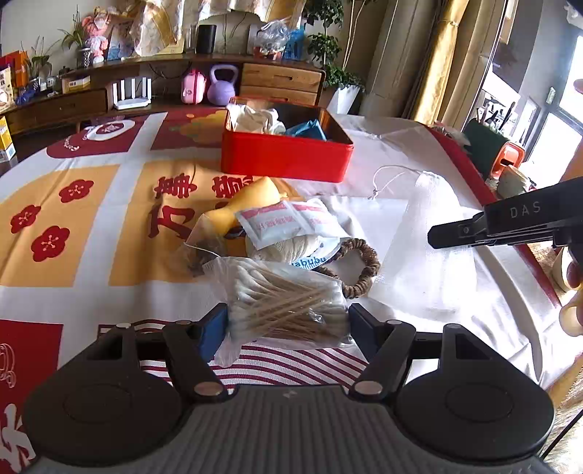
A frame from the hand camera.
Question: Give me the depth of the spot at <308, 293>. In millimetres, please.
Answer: 147

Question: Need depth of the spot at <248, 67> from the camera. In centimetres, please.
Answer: 135.7

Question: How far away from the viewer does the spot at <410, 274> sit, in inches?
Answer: 7.6

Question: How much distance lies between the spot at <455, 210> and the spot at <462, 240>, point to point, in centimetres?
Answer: 4.9

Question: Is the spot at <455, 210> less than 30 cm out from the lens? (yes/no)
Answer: yes

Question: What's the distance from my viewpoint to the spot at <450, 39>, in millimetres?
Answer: 1137

